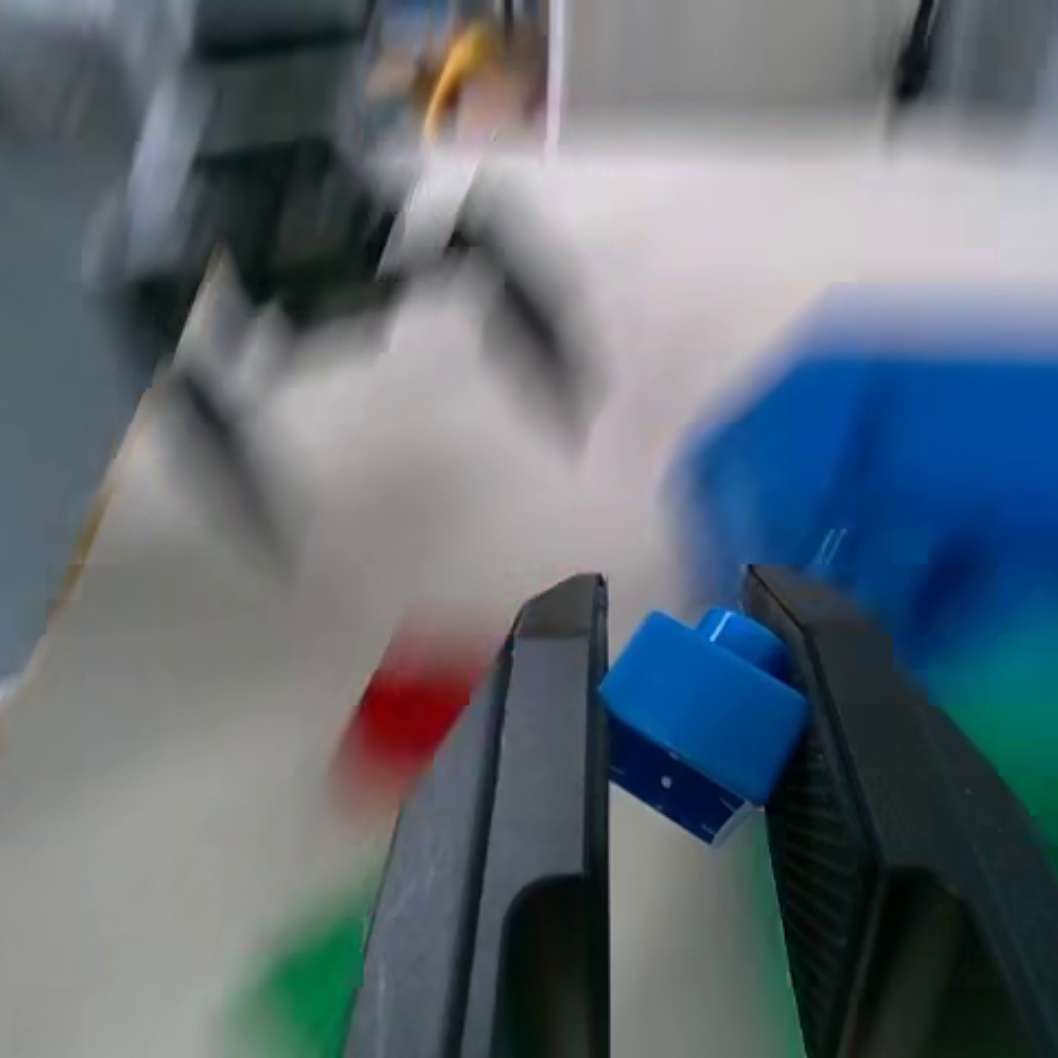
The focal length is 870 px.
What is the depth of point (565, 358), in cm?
26.2
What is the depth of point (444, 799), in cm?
6.5
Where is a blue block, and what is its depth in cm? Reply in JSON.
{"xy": [706, 728], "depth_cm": 7.4}
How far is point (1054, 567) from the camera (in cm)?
27.2
